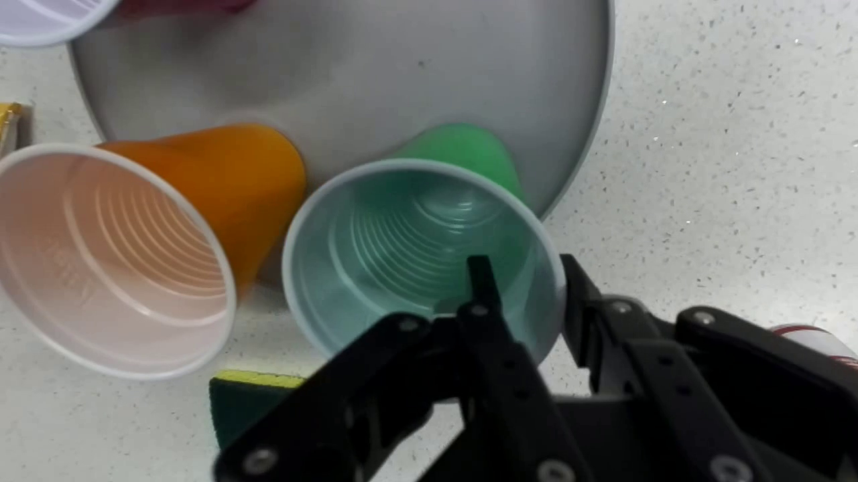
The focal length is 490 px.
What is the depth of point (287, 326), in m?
0.314
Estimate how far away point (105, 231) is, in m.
0.200
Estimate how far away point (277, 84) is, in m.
0.255
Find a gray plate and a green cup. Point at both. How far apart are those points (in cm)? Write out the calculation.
Gray plate: at (415, 74), depth ≈ 24.6 cm
Green cup: at (409, 248), depth ≈ 21.8 cm
Offset in the image plane ≈ 8.7 cm
Depth offset = 24.6 - 21.8 = 2.8 cm
Distance = sqrt(offset in the image plane^2 + depth offset^2) = sqrt(8.7^2 + 2.8^2) = 9.1 cm
